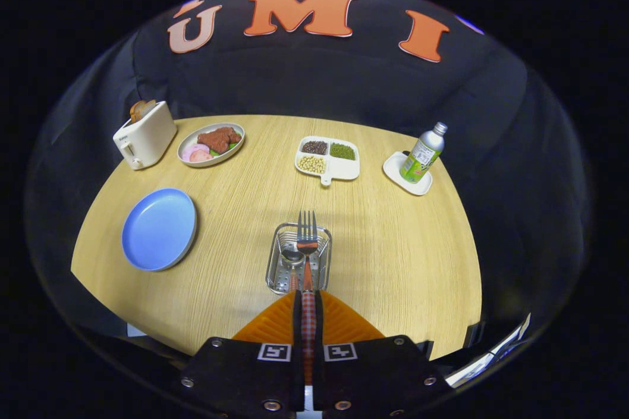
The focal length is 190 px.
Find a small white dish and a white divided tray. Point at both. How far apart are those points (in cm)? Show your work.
Small white dish: at (418, 189), depth ≈ 41.1 cm
White divided tray: at (342, 168), depth ≈ 42.1 cm
Gap across the image ≈ 19.5 cm
Depth gap = 42.1 − 41.1 = 1.0 cm
Total distance = √(gap across the image² + depth gap²) = √(19.5² + 1.0²) = 19.5 cm
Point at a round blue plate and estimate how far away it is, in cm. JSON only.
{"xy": [159, 224], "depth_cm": 31.8}
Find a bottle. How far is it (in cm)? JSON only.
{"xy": [429, 147], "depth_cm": 32.5}
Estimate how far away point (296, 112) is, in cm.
62.9
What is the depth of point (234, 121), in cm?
54.6
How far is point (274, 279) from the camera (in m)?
0.26
